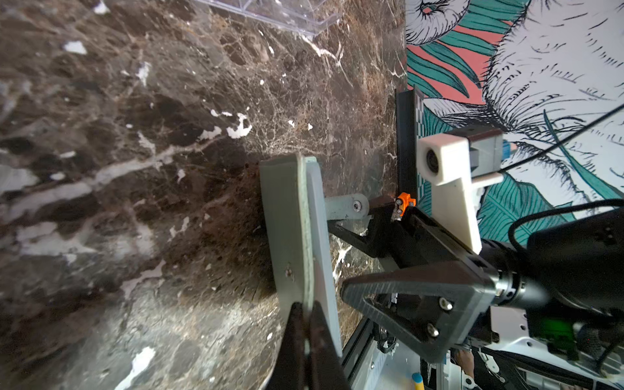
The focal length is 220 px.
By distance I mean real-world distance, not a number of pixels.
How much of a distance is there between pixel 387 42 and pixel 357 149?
0.836ft

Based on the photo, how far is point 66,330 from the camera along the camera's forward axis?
0.09 metres

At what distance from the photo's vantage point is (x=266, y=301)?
167 mm

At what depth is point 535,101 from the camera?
1.637 ft

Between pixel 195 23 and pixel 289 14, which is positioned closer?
pixel 195 23

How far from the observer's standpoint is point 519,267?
182mm

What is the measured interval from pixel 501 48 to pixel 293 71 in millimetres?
616

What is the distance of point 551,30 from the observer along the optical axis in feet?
1.54

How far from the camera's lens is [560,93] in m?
0.47

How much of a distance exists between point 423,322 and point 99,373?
0.586 feet

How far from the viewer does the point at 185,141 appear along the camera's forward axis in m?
0.12

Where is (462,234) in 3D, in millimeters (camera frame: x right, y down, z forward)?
(122, 34, 170)

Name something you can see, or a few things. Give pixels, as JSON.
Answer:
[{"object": "card holder", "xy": [290, 216]}]

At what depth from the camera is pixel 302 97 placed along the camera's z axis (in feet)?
0.68

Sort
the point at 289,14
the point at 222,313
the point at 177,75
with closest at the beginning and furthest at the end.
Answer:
1. the point at 177,75
2. the point at 222,313
3. the point at 289,14

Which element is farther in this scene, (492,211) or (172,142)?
(492,211)

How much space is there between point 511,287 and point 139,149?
0.891 feet

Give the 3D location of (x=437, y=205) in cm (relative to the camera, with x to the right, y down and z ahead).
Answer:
(11.3, 1.4, 18.7)
